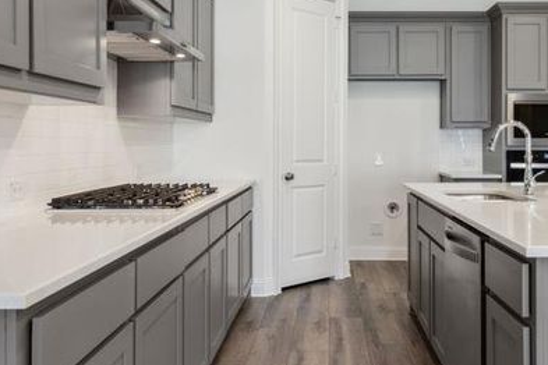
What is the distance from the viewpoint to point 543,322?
1.38 m

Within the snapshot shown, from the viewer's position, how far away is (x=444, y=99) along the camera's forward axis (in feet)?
16.1

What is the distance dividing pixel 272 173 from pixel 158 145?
863 millimetres

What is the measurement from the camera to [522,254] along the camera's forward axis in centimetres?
142

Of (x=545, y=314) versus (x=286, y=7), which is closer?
(x=545, y=314)

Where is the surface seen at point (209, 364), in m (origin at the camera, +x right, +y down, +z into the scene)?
(-0.29, 0.87, 2.64)

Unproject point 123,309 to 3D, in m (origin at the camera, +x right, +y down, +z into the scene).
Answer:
(-0.40, 0.34, 1.51)

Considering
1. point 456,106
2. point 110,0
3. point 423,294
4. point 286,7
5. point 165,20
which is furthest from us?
point 456,106

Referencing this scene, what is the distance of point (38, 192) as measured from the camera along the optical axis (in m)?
2.35

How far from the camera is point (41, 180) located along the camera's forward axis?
7.78 ft

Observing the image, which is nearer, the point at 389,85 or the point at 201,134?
the point at 201,134

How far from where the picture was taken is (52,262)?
129cm

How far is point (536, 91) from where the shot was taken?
4.44 metres

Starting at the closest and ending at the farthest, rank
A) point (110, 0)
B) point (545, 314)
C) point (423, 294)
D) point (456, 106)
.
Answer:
point (545, 314) → point (110, 0) → point (423, 294) → point (456, 106)

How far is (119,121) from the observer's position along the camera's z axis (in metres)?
3.19

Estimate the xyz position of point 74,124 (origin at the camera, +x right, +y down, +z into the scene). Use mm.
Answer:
(-951, -295, 2661)

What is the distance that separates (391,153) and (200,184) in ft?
8.66

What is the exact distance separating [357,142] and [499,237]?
148 inches

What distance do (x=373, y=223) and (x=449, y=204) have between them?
3.03m

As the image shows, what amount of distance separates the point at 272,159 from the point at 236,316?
1204 millimetres

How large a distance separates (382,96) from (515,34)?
1393 millimetres

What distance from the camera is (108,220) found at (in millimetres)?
1952

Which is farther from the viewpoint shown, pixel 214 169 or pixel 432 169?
pixel 432 169
